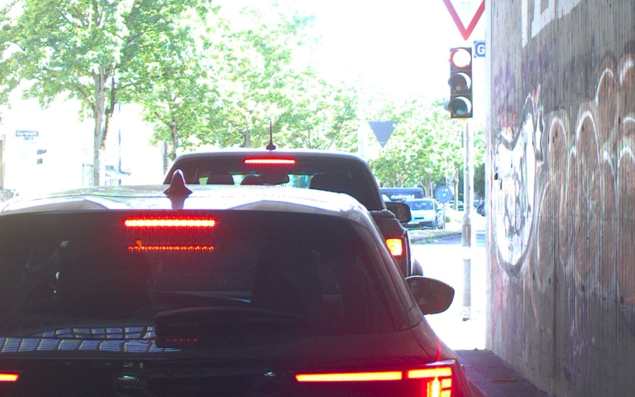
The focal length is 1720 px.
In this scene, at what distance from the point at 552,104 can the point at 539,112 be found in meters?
0.81

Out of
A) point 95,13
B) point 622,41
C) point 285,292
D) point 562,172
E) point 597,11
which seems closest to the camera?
point 285,292

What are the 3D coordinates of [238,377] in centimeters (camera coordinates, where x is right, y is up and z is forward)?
(-20, -45, 438)

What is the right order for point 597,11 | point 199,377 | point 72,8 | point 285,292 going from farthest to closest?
point 72,8 → point 597,11 → point 285,292 → point 199,377

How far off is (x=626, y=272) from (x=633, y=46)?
129cm

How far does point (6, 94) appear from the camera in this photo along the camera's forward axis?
192ft

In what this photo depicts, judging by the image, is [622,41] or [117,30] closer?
[622,41]

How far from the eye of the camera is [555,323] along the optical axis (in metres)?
12.5

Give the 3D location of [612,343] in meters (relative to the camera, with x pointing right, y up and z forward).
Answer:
(1.77, -0.87, 10.30)

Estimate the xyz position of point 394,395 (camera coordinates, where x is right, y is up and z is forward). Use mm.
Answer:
(197, -505, 4420)

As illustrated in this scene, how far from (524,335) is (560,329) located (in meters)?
1.99

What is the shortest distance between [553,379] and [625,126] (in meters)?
3.22

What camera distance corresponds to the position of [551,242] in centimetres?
1271

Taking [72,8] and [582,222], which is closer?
[582,222]

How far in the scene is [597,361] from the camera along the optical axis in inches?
428

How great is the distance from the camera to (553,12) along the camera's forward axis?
1275 cm

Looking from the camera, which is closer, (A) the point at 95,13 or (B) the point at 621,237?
(B) the point at 621,237

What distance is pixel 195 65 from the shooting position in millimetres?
60174

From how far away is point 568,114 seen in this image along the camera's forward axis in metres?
11.9

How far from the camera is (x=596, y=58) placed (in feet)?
35.7

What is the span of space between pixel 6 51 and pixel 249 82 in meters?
10.2

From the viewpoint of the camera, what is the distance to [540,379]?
1326 cm

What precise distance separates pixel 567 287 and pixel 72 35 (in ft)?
144
